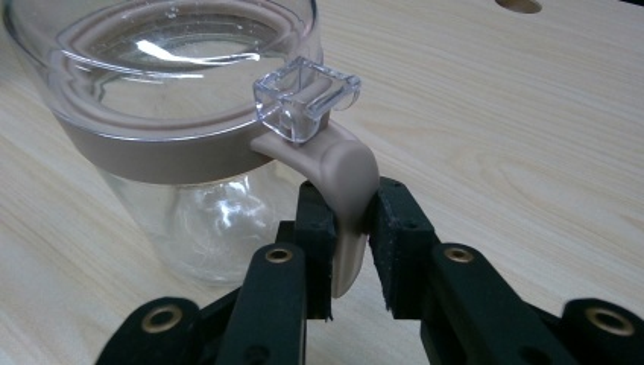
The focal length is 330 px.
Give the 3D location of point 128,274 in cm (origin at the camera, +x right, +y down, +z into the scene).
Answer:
(-8.8, 4.2, 15.0)

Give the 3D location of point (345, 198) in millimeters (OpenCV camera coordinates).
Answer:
(6, 4, 83)

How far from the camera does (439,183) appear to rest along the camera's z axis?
195mm

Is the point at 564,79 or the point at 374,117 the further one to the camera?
the point at 564,79

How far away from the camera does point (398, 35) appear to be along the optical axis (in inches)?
11.78

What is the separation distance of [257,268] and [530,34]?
0.369m

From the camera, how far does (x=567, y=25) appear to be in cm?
33.5

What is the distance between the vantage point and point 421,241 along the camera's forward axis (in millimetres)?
72

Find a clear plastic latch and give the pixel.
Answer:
(307,98)

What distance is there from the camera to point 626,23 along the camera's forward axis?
1.134 ft

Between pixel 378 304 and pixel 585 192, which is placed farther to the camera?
pixel 585 192

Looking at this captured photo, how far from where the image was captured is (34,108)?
0.214 meters

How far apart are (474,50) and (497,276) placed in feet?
0.932

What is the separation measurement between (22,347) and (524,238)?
0.234 metres

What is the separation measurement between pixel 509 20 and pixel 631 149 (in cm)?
18.1

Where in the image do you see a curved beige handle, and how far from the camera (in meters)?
[347, 198], 0.083 meters

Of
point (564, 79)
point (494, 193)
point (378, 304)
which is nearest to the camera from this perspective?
point (378, 304)

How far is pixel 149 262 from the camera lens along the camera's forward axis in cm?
15.4

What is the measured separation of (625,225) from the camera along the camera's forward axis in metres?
0.184
